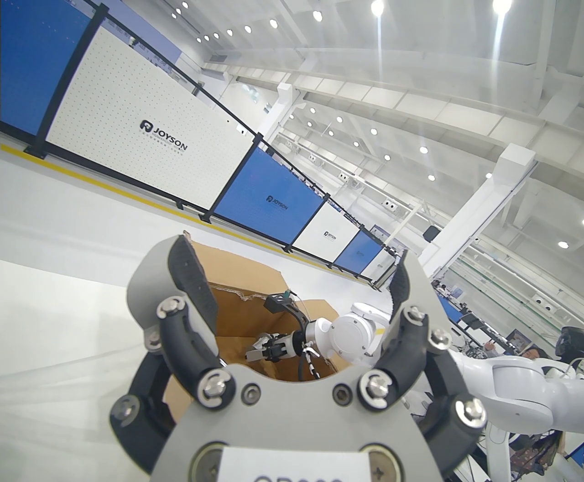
Depth of the box at column 242, row 315 from the viewer in cm? Answer in a sentence.
The depth is 58 centimeters.
Work out how far the box at column 242, row 315 is from the spot at column 300, row 78. Give it in cm. Tell me briefly.
Somewhere around 1353 centimeters.
What's the camera's distance to the spot at column 176, row 206 in cm? Tell me briefly.
236 centimeters or so.
Looking at this photo, what's the depth of the spot at column 424, row 225 in cm? Answer in a sentence.
It's about 879 centimeters away.
How far off is the spot at column 176, row 206 from the spot at column 394, row 81 in cm? Answer in a sentence.
It's about 964 centimeters.
Does the spot at column 300, row 78 appear closer to the camera than the spot at column 521, row 183 in this picture? Reply YES or NO.
NO
